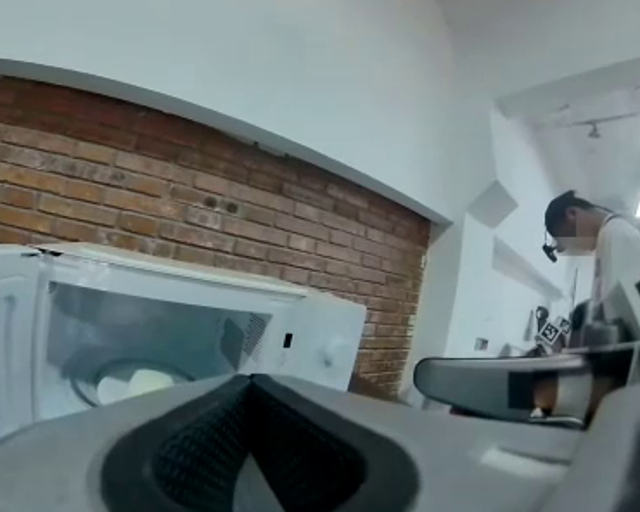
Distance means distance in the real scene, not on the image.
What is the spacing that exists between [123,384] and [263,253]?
0.615 m

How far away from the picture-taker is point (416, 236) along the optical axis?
139.4cm

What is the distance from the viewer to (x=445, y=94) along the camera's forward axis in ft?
4.308

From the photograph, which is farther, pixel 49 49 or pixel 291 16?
pixel 291 16

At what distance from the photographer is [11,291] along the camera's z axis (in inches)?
4.72

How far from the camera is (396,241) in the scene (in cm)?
129.5

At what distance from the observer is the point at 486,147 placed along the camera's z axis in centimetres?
161.1

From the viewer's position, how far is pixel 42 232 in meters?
0.452

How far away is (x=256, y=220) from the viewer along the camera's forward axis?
0.845 metres

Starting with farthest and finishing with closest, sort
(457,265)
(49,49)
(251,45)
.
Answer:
(457,265) > (251,45) > (49,49)

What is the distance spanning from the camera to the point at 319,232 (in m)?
1.004

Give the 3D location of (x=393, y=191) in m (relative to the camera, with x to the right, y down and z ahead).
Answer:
(0.305, -0.262, 1.073)

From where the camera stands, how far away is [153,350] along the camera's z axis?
0.470 m

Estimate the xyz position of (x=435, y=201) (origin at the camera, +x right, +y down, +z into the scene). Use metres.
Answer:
(0.552, -0.254, 1.237)

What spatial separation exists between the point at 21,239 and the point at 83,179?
253 mm

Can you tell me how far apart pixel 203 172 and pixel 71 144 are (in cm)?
40.9

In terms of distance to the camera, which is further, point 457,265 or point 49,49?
point 457,265

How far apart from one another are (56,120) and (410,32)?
1646 millimetres

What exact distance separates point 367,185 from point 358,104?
1.032 feet

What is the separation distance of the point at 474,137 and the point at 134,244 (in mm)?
1878

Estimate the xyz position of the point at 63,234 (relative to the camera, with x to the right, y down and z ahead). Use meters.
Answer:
(-0.687, -0.060, 0.490)

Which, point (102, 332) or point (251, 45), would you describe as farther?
point (251, 45)

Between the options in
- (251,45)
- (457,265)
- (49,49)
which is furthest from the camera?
(457,265)
